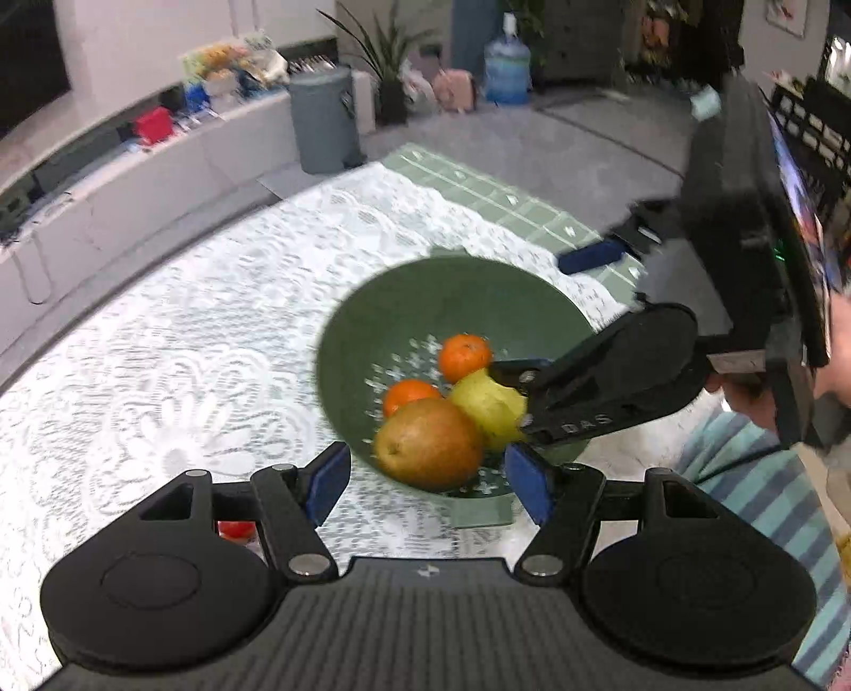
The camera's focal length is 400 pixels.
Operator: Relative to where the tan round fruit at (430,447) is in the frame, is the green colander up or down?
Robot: up
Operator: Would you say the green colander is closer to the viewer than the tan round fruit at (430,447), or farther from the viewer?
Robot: farther
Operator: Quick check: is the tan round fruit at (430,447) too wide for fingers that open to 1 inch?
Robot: yes
